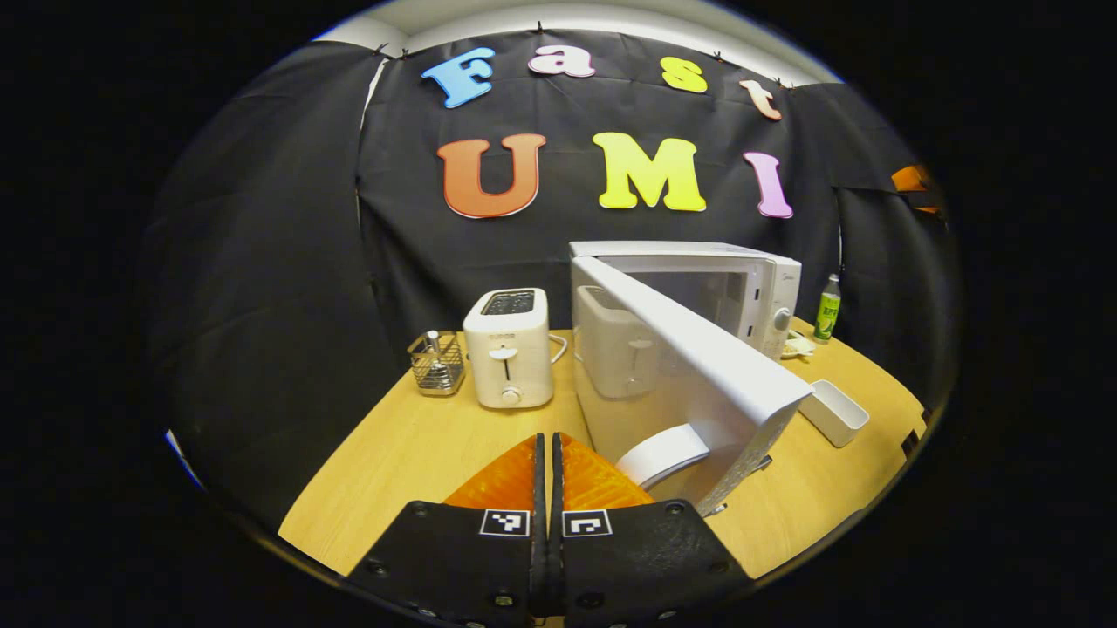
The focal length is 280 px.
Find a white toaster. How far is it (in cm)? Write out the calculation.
Pixel: (506, 328)
Opposite edges: (468, 352), (549, 345)
Size in pixels = √((549 - 468)² + (352 - 345)²) = 81 px
Actual size ≈ 11.2 cm
Distance from the camera = focal length · actual size / size in pixels = 280 · 11.2 / 81 = 38.7 cm
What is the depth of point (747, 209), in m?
0.698
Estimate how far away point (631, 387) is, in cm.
18.5
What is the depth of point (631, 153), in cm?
68.0
